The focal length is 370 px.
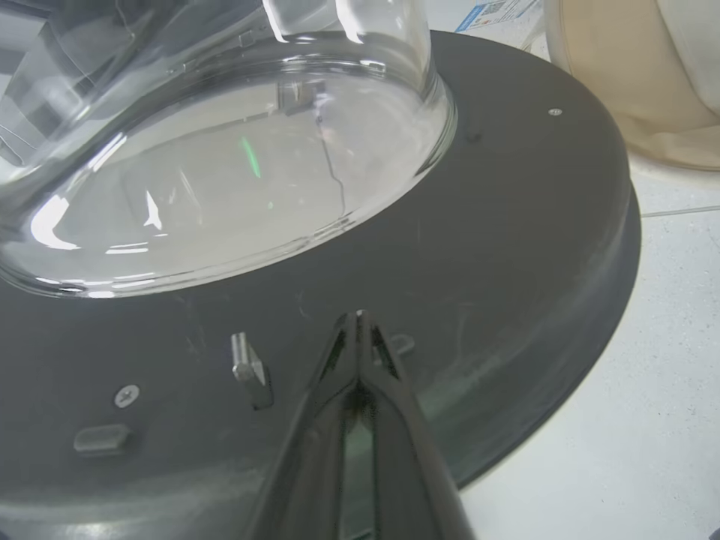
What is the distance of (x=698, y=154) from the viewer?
1.034 feet

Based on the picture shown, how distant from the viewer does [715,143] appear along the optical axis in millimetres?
308

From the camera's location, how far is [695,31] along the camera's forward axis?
296mm

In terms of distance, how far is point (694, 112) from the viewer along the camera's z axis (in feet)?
1.037

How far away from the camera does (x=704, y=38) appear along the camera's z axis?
0.963 ft

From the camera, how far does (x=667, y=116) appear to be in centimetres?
32.9

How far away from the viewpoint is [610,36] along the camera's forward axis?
12.45 inches

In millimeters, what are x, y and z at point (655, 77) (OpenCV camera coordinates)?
(269, -176, 326)

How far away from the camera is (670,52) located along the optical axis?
313 millimetres

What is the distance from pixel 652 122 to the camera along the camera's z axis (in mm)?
333
